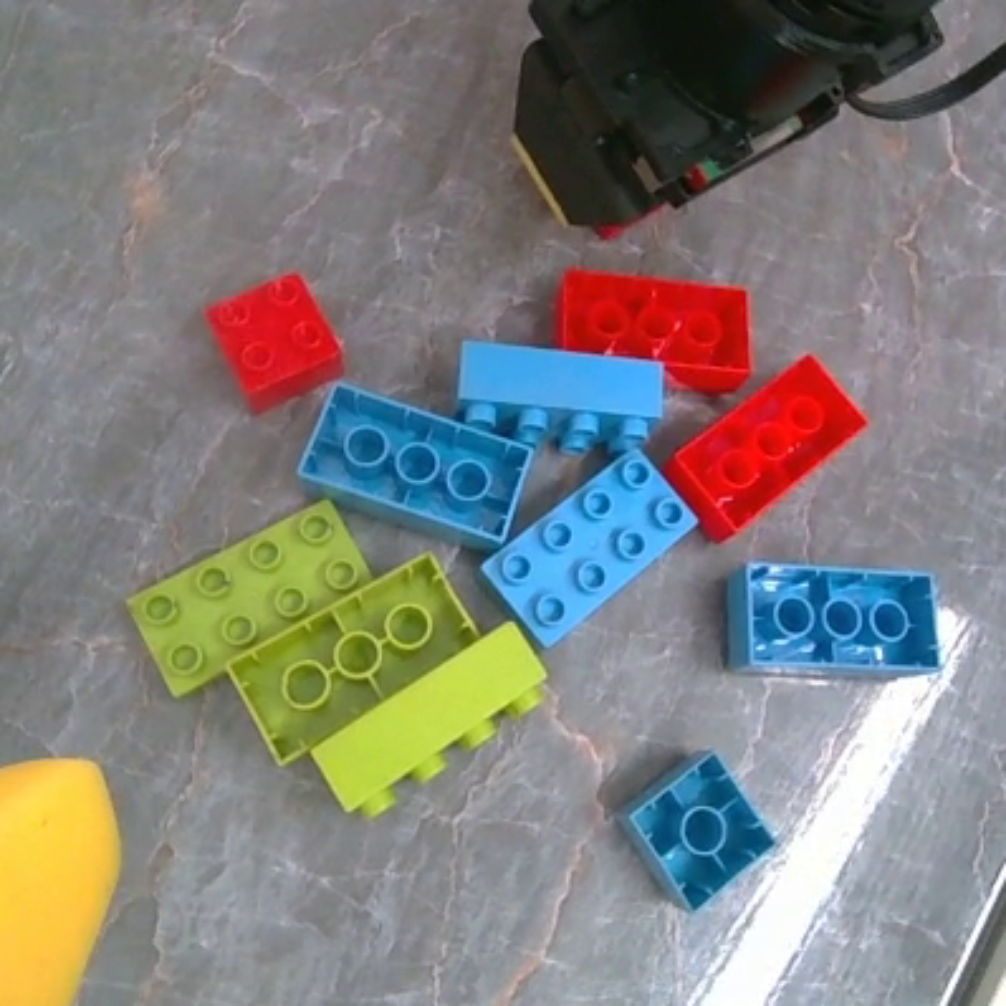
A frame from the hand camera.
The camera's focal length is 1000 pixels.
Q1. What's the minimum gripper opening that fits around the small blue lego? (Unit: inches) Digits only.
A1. 1.4

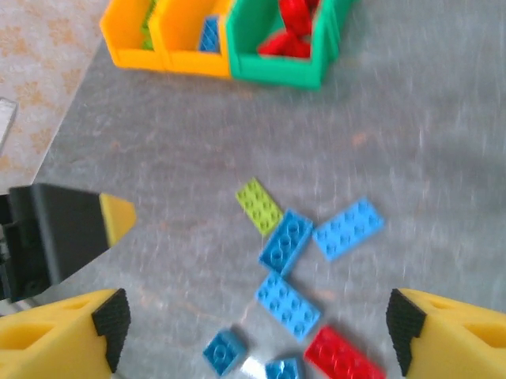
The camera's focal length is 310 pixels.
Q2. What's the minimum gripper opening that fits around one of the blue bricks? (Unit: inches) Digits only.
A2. 1.3

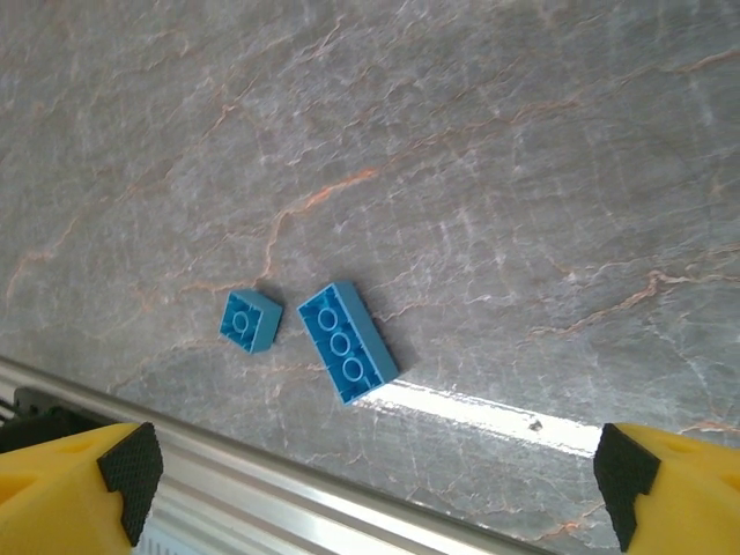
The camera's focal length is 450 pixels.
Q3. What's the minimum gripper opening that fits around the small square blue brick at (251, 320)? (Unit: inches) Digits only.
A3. 1.5

